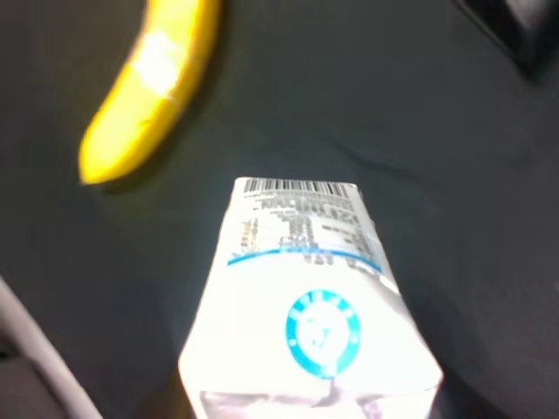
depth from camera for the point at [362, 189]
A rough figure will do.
approx. 31 cm
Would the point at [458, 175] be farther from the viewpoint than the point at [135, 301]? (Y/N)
N
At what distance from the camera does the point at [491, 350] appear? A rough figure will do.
approx. 30 cm
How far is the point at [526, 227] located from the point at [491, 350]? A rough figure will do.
approx. 7 cm
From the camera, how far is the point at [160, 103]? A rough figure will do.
approx. 31 cm
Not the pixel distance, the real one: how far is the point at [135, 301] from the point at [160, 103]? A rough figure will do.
approx. 13 cm
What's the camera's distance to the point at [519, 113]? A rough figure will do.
approx. 29 cm
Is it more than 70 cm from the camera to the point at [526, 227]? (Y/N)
N
